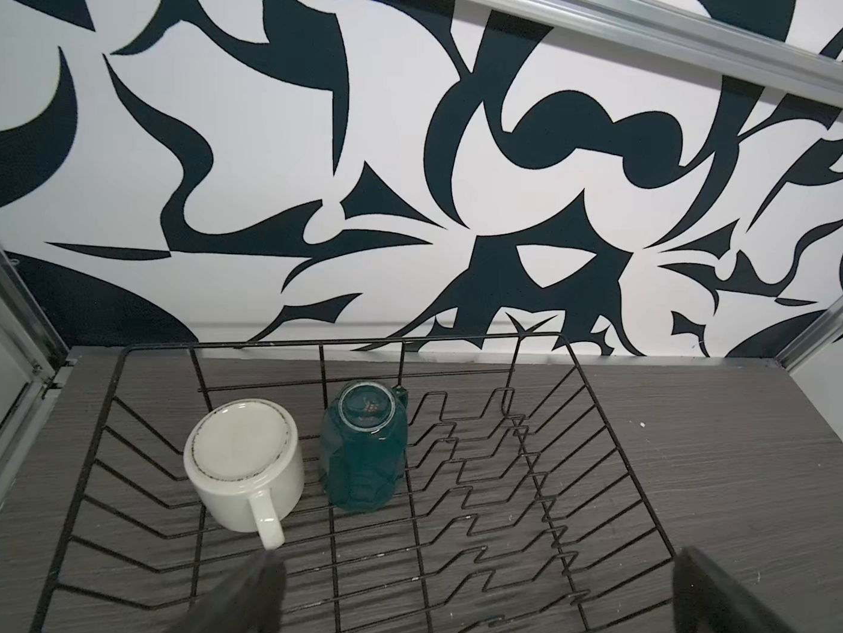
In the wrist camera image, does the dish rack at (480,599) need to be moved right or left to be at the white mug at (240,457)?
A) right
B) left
B)
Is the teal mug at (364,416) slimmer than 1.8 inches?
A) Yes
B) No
B)
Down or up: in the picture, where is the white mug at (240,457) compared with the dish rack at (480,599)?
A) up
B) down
A)
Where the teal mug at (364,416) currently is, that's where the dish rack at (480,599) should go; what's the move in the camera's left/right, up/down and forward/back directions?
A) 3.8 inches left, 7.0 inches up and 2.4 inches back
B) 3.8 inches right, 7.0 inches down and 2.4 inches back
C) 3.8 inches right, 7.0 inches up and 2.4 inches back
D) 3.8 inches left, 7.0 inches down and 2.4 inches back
A)
